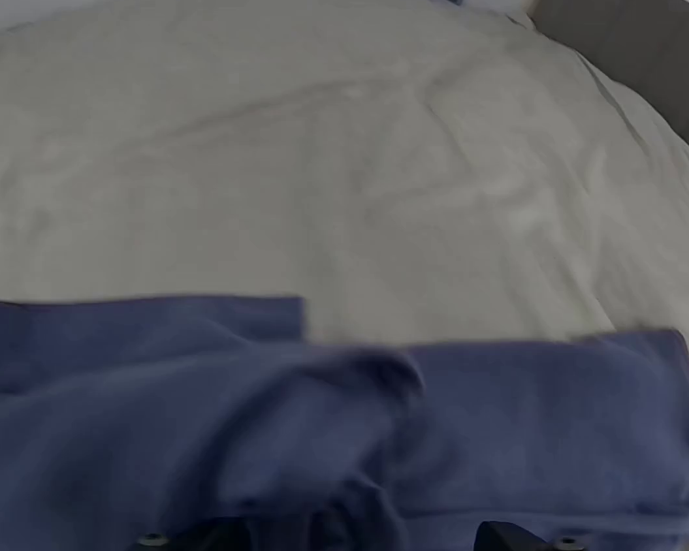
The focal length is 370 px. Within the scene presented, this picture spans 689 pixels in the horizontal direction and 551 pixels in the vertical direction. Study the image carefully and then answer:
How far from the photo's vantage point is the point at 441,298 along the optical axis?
18.6 cm

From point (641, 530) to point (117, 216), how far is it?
327 millimetres

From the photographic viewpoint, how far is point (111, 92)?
9.94 inches

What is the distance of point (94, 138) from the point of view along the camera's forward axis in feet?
0.707

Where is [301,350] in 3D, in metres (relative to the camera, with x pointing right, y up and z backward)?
(-0.017, -0.030, -0.145)

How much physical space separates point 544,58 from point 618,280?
1.644ft

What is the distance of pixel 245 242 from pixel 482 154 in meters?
0.195

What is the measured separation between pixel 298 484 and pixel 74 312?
129mm

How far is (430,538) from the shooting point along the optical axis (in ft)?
0.390

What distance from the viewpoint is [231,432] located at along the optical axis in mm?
120

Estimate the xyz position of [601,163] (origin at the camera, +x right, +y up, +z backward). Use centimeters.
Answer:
(26.1, 13.2, -32.3)

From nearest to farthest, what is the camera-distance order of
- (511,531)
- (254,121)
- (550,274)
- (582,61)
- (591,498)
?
(511,531), (591,498), (550,274), (254,121), (582,61)

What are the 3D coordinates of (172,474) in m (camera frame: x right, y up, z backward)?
(-0.062, -0.066, -0.108)

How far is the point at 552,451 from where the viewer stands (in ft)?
0.454

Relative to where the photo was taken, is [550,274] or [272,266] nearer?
[272,266]

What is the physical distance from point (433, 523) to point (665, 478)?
142mm

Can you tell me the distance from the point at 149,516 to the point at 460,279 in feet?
0.598

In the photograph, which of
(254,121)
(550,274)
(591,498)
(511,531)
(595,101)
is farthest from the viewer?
(595,101)

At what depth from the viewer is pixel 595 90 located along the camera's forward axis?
19.20 inches

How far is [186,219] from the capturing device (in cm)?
18.7

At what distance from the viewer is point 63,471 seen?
105mm

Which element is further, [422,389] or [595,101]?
[595,101]
